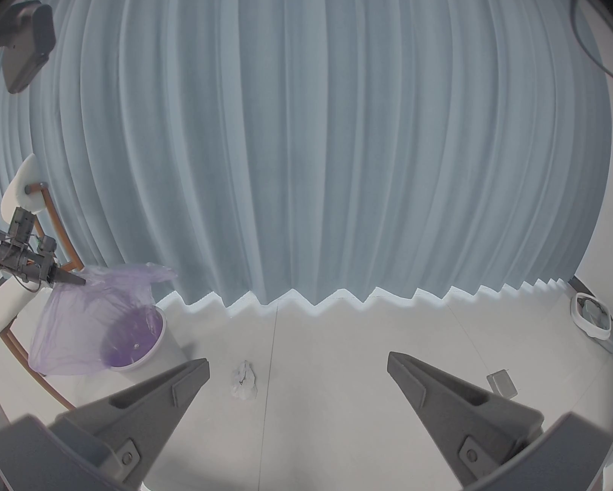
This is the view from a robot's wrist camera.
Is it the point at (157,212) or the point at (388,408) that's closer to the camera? The point at (388,408).
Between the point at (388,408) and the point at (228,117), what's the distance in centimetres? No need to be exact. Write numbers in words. Ninety-three centimetres.
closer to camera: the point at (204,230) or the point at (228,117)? The point at (228,117).
